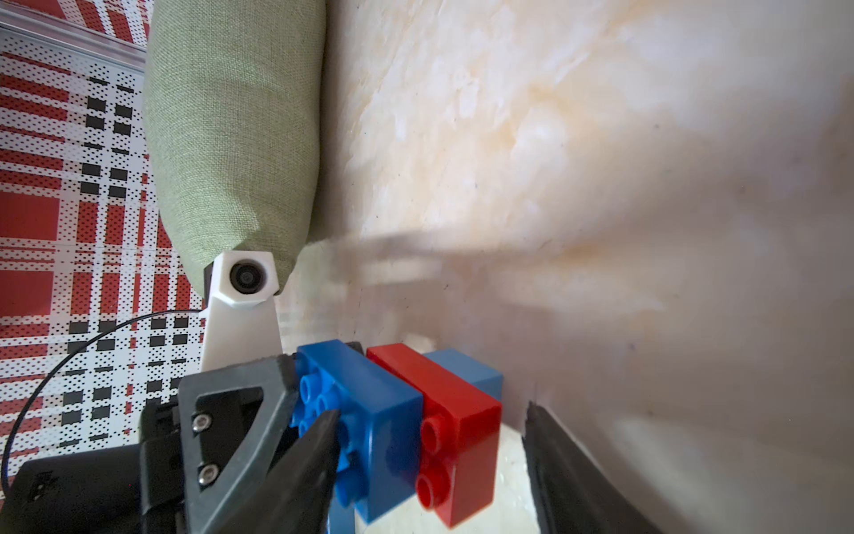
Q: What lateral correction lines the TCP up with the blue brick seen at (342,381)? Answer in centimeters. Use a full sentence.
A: Relative to the jaws, the side-to-side position of the blue brick seen at (342,381) is 3.1 centimeters to the left.
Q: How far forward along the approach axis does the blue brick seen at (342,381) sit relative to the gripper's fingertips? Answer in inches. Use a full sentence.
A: The forward offset of the blue brick seen at (342,381) from the gripper's fingertips along the gripper's axis is 0.5 inches.
